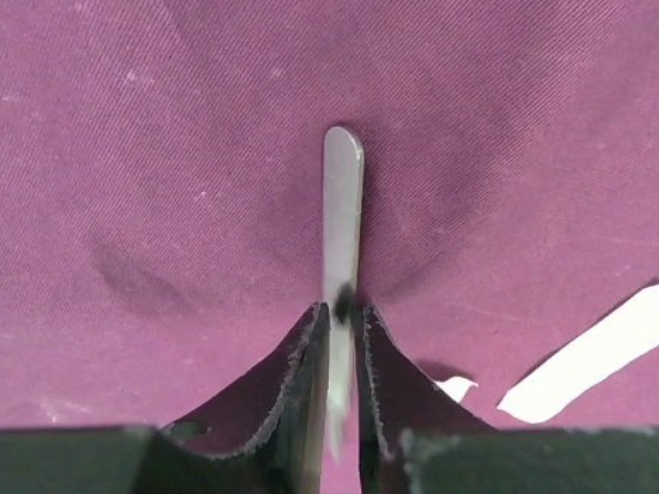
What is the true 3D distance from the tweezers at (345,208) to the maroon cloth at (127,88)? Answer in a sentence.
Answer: Taking depth into account, the tweezers at (345,208) and the maroon cloth at (127,88) are 0.054 metres apart.
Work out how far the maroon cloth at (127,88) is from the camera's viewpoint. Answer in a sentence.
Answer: In camera coordinates, the maroon cloth at (127,88) has a depth of 0.117 metres.
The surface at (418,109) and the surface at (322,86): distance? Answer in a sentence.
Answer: The distance separating the surface at (418,109) and the surface at (322,86) is roughly 0.021 metres.
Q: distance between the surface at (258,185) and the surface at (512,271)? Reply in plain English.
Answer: Straight-line distance, the surface at (258,185) to the surface at (512,271): 0.072 metres.
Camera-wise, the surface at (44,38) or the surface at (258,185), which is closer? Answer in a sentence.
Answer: In this photo, of the surface at (44,38) and the surface at (258,185), the one closer to the camera is the surface at (44,38).
